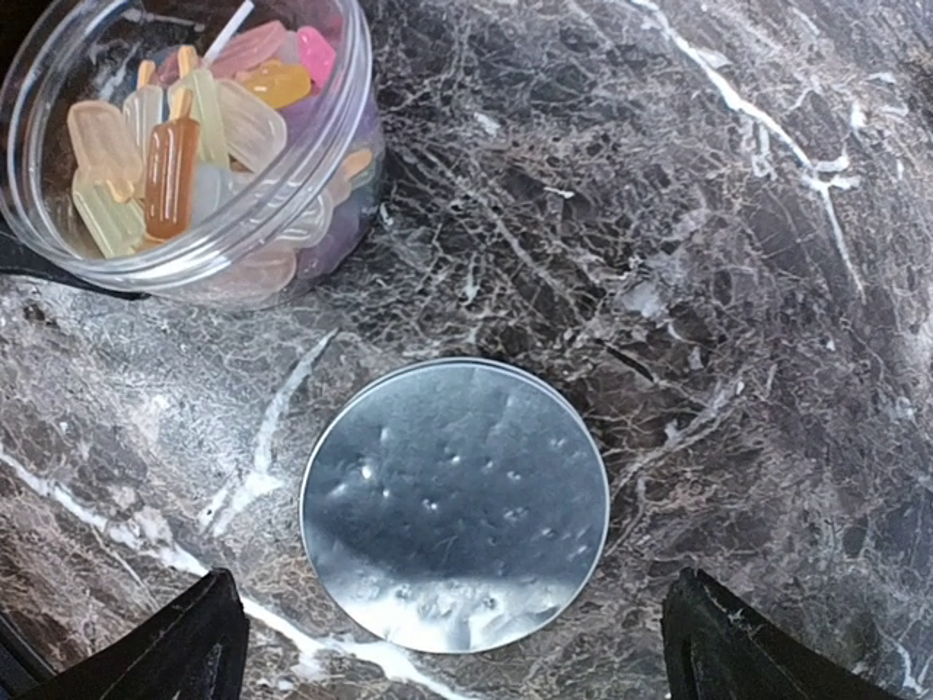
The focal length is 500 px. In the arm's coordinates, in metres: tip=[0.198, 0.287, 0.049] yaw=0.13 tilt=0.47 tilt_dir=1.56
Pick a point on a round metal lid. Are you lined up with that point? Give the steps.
Round metal lid: at (455, 495)
Spot straight below the gripper: (446, 553)
Offset right in the image ≈ 0.002 m
Offset up in the image ≈ 0.017 m
Image right, in the arm's axes = (cos(yaw), sin(yaw)) = (cos(0.13), sin(0.13)) = (0.992, 0.130)
Image up, in the arm's axes = (-sin(yaw), cos(yaw)) = (-0.130, 0.992)
Move = offset right * image right + offset up * image up = 0.002 * (0.992, 0.130) + 0.017 * (-0.130, 0.992) = (0.000, 0.017) m
New position = tip + move = (0.198, 0.287) + (0.000, 0.017) = (0.198, 0.304) m
Length of the move = sqrt(0.000^2 + 0.017^2) = 0.017 m
Lined up (within 0.02 m)? 0.017 < 0.02, so yes
